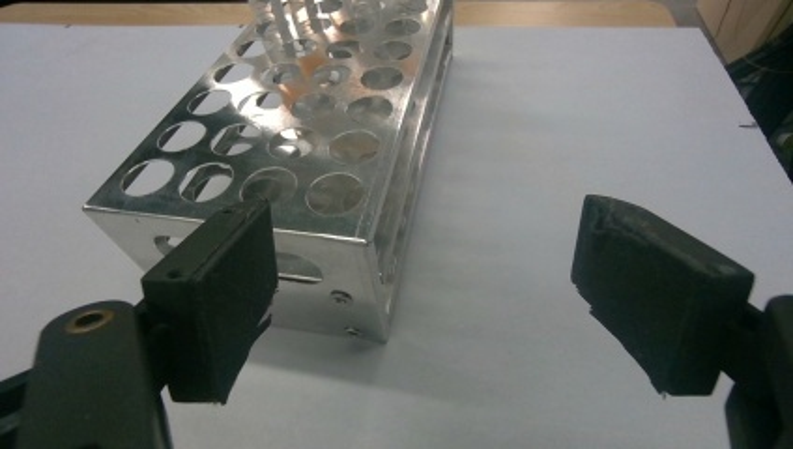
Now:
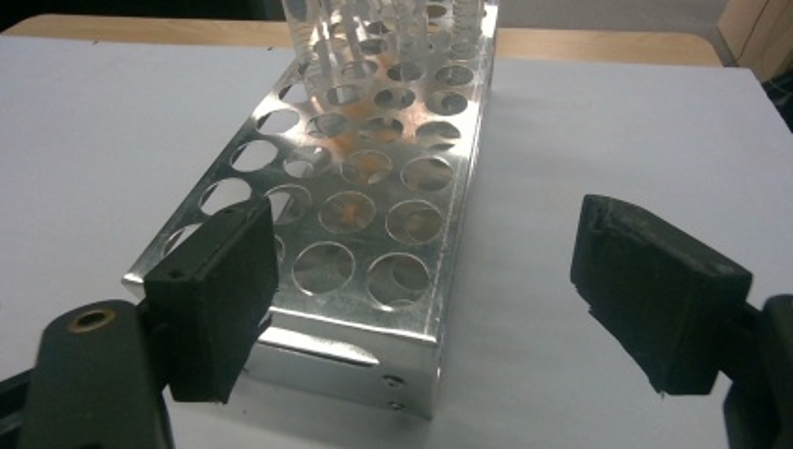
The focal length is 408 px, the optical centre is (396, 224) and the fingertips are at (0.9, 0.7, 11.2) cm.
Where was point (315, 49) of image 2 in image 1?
[272, 11]
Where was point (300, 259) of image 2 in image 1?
[247, 182]
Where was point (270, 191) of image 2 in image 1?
[224, 130]
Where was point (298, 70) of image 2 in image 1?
[256, 29]
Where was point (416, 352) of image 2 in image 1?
[351, 254]
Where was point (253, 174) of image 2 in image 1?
[208, 117]
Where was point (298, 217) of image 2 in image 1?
[247, 149]
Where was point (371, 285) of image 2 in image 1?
[310, 198]
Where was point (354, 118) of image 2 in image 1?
[306, 66]
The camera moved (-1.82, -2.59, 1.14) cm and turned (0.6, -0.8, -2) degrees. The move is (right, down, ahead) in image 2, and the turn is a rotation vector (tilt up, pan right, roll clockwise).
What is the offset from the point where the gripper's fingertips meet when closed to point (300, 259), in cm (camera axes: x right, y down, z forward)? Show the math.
Match in image 1: (247, 182)
Lens distortion: small
Without the rotation = (247, 182) rotated by (-0.6, 0.8, 2) degrees = (255, 181)
Parallax in y = 181 - 259 = -78 px
Pixels from centre = 181 - 224 = -43 px
Depth = (focal length × move down - pixels from centre × move ahead) / parallax = (408 × (-2.59) - (-43) × 1.14) / (-78) = (-1056.72 - (-49.02)) / (-78) = -1007.7 / (-78) = 12.9 cm
Right of the camera = (x - centre x) × depth / focal length = (300 - 396) × 12.9 / 408 = -3.0 cm
Down from the camera = (y - centre y) × depth / focal length = (259 - 224) × 12.9 / 408 = 1.1 cm
Offset = (right, down, depth) - fingertips = (-3.0, 1.1, 12.9) - (0.9, 0.7, 11.2) = (-3.9, 0.4, 1.7) cm
Between the fingers? maybe
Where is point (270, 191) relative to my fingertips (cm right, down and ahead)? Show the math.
Match in image 1: (224, 130)
Lens distortion: small
Without the rotation = (224, 130) rotated by (-0.6, 0.8, 2) degrees = (234, 129)
Parallax in y = 129 - 191 = -62 px
Pixels from centre = 129 - 224 = -95 px
Depth = (focal length × move down - pixels from centre × move ahead) / parallax = (408 × (-2.59) - (-95) × 1.14) / (-62) = (-1056.72 - (-108.3)) / (-62) = -948.42 / (-62) = 15.3 cm
Right of the camera = (x - centre x) × depth / focal length = (270 - 396) × 15.3 / 408 = -4.7 cm
Down from the camera = (y - centre y) × depth / focal length = (191 - 224) × 15.3 / 408 = -1.2 cm
Offset = (right, down, depth) - fingertips = (-4.7, -1.2, 15.3) - (0.9, 0.7, 11.2) = (-5.6, -1.9, 4.1) cm
Between the fingers? no
